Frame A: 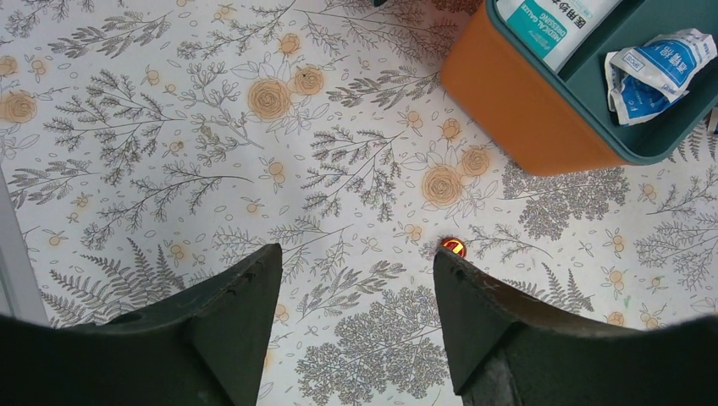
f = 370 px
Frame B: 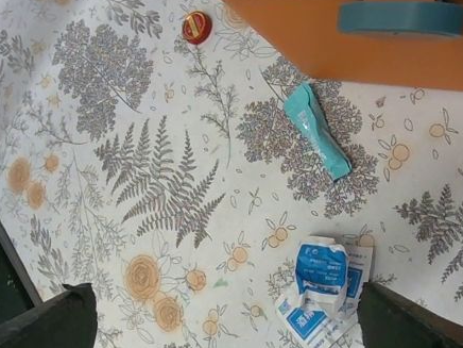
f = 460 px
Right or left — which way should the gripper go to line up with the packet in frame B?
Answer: right
